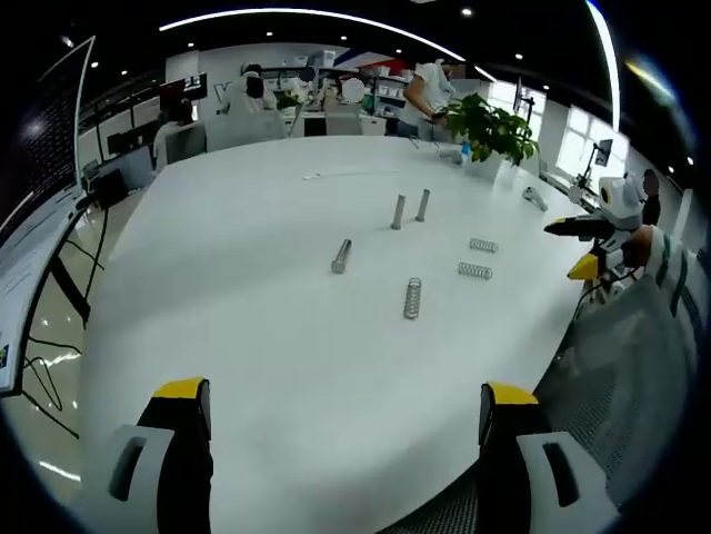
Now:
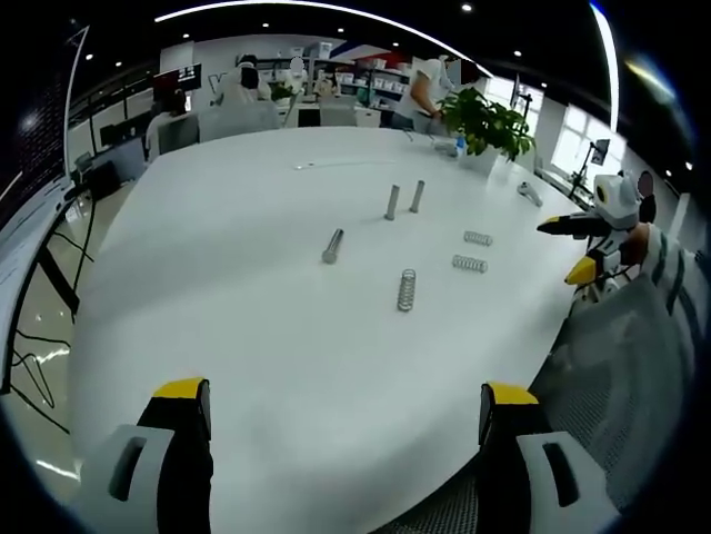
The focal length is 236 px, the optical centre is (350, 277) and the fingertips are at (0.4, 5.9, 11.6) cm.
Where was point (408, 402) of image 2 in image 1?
[412, 408]
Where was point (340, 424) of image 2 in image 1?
[343, 430]
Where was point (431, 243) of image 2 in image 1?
[437, 251]
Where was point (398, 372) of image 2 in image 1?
[403, 379]
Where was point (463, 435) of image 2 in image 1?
[466, 441]
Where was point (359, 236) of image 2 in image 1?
[366, 246]
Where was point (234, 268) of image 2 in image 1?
[243, 278]
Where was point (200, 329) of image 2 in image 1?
[206, 337]
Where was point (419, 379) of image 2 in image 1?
[424, 386]
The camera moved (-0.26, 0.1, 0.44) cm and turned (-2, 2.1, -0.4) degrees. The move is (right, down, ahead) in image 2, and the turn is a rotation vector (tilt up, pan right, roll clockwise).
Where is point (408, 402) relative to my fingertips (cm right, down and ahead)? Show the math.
In image 1: (412, 408)
Lens distortion: too large to triangulate
Estimated depth: about 16.6 cm
Right of the camera: about 4.6 cm
Down from the camera: about 10.0 cm
From the fingertips = (right, down, depth) - fingertips = (4.6, 10.0, 16.6) - (0.4, 5.9, 11.6) = (4.2, 4.1, 5.0) cm
Between the fingers? no
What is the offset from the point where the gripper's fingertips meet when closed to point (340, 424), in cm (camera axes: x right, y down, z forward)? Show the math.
In image 1: (343, 430)
Lens distortion: too large to triangulate
Estimated depth: about 15.0 cm
Right of the camera: about -0.8 cm
Down from the camera: about 10.9 cm
From the fingertips = (right, down, depth) - fingertips = (-0.8, 10.9, 15.0) - (0.4, 5.9, 11.6) = (-1.2, 5.0, 3.4) cm
Between the fingers? no
